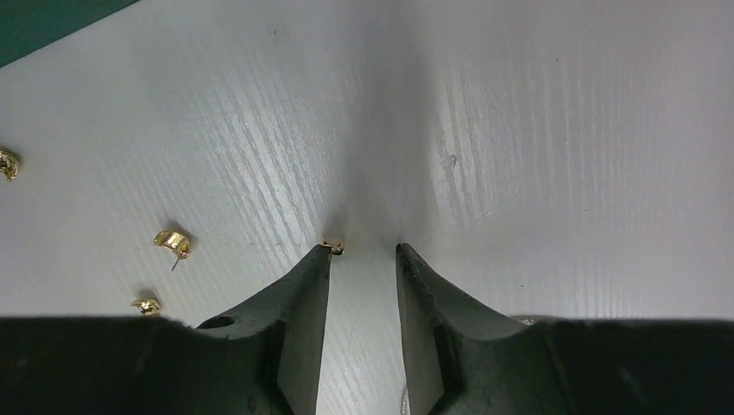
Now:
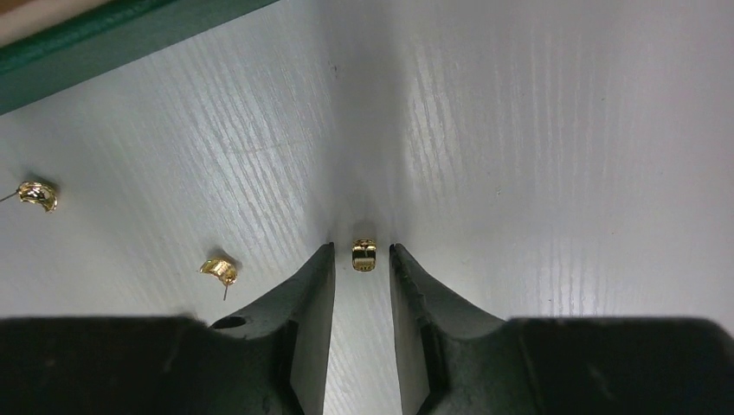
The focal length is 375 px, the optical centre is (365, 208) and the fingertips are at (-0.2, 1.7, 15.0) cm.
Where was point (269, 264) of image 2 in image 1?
[226, 241]
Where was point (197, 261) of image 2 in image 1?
[153, 234]
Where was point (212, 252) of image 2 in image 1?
[167, 225]
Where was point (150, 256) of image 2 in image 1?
[109, 229]
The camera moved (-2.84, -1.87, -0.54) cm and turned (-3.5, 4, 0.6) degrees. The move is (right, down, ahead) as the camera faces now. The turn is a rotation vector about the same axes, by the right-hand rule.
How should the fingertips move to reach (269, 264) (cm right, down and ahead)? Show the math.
In image 1: (226, 241)
Lens distortion: small
With the camera's turn undone = (226, 241) rotated by (3.5, -4, -0.6) degrees = (196, 220)
Shift in x = 196 - 269 = -73 px
Pixels from centre = 196 - 365 = -169 px
Depth = (focal length · move right - pixels from centre · move ahead) / shift = (375 · (-2.84) - (-169) · (-0.54)) / (-73) = (-1065 - 91.26) / (-73) = -1156.26 / (-73) = 15.8 cm
Right of the camera = (x - centre x) · depth / focal length = (269 - 365) · 15.8 / 375 = -4.0 cm
Down from the camera = (y - centre y) · depth / focal length = (264 - 208) · 15.8 / 375 = 2.4 cm
From the fingertips = (right, down, depth) - fingertips = (-4.0, 2.4, 15.8) - (-0.2, 1.7, 15.0) = (-3.8, 0.7, 0.8) cm
If I closed now, would that point be between the fingertips? maybe
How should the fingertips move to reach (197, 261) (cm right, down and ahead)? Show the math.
In image 1: (153, 234)
Lens distortion: small
With the camera's turn undone = (153, 234) rotated by (3.5, -4, -0.6) degrees = (118, 214)
Shift in x = 118 - 197 = -79 px
Pixels from centre = 118 - 365 = -247 px
Depth = (focal length · move right - pixels from centre · move ahead) / shift = (375 · (-2.84) - (-247) · (-0.54)) / (-79) = (-1065 - 133.38) / (-79) = -1198.38 / (-79) = 15.2 cm
Right of the camera = (x - centre x) · depth / focal length = (197 - 365) · 15.2 / 375 = -6.8 cm
Down from the camera = (y - centre y) · depth / focal length = (261 - 208) · 15.2 / 375 = 2.1 cm
From the fingertips = (right, down, depth) - fingertips = (-6.8, 2.1, 15.2) - (-0.2, 1.7, 15.0) = (-6.6, 0.4, 0.2) cm
If I closed now, would that point be between the fingertips? no
